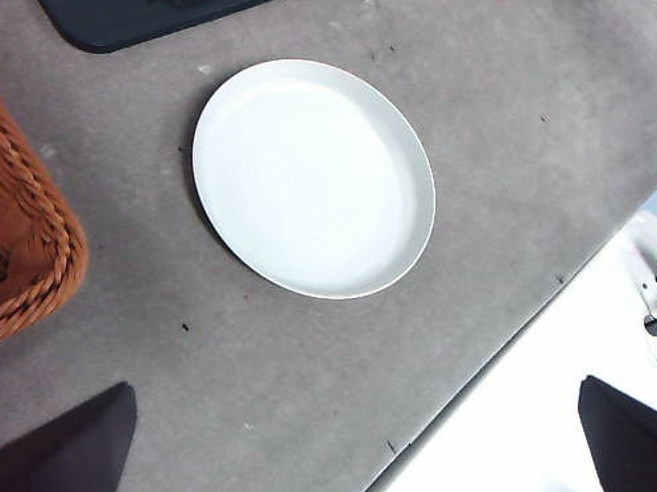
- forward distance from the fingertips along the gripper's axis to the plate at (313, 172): 33.4 cm
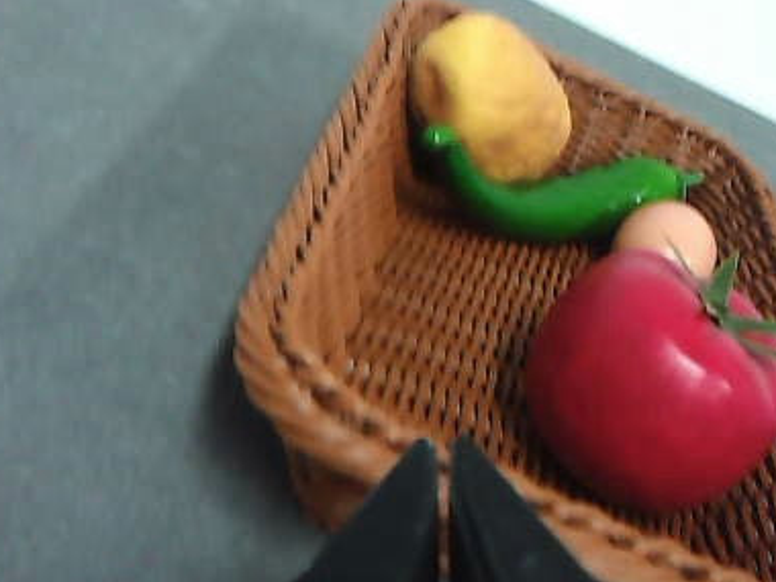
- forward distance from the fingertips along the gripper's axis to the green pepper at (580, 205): 26.9 cm
